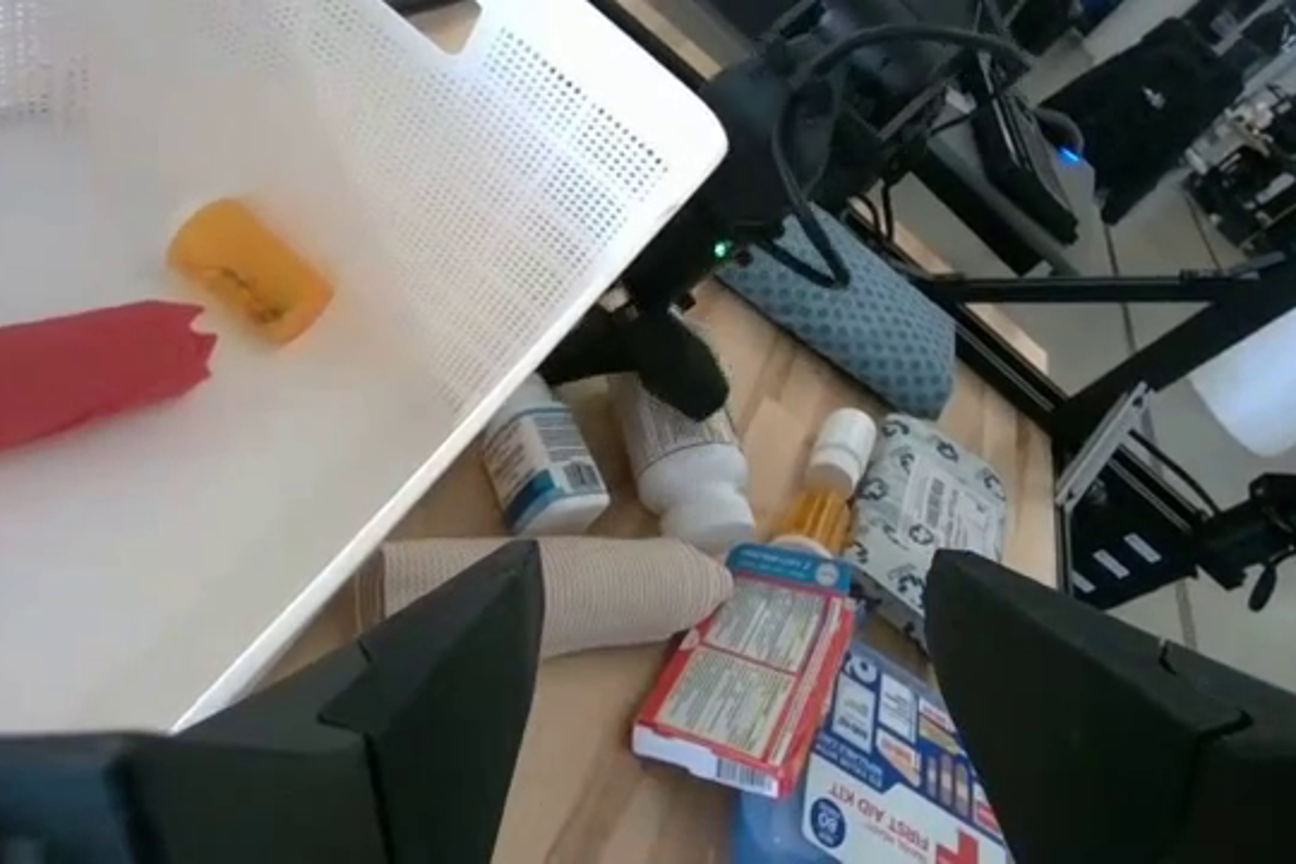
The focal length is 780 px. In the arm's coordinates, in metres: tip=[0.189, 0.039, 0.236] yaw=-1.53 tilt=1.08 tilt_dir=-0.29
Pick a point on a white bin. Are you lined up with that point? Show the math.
White bin: pixel (121, 555)
Spot straight below the gripper: (334, 844)
Error right in the picture ≈ -0.102 m
Error up in the picture ≈ 0.088 m
Picture right, in the arm's axes = (cos(yaw), sin(yaw)) = (cos(-1.53), sin(-1.53)) = (0.041, -0.999)
Picture up, in the arm's axes = (-sin(yaw), cos(yaw)) = (0.999, 0.041)
Move = error right × picture right + error up × picture up = -0.102 × (0.041, -0.999) + 0.088 × (0.999, 0.041) = (0.084, 0.106) m
Target = tip + move = (0.189, 0.039) + (0.084, 0.106) = (0.273, 0.145) m
Length of the move = √(0.084² + 0.106²) = 0.135 m
Lined up (within 0.02 m)? 0.135 ≥ 0.02, so no
